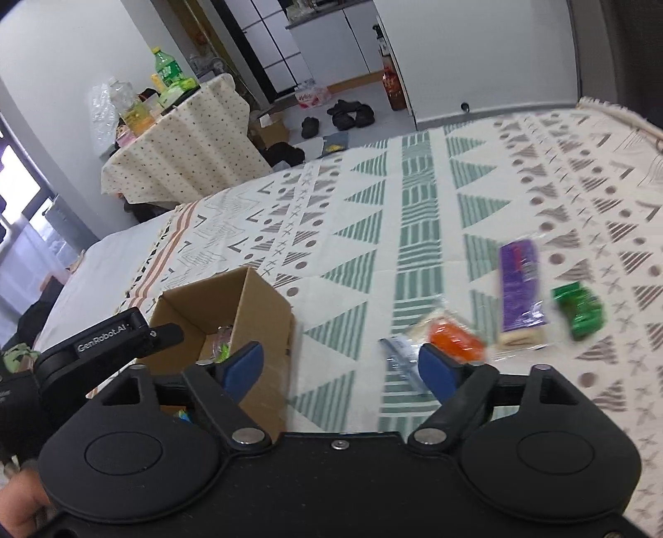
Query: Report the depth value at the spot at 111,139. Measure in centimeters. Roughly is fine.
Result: 126 centimeters
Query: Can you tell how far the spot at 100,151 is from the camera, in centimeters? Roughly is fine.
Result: 125 centimeters
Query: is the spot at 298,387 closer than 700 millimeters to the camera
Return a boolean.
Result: true
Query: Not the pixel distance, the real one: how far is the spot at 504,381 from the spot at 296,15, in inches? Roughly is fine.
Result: 117 inches
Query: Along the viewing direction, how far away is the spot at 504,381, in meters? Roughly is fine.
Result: 0.08 meters
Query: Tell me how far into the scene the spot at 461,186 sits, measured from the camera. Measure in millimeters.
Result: 402 millimeters
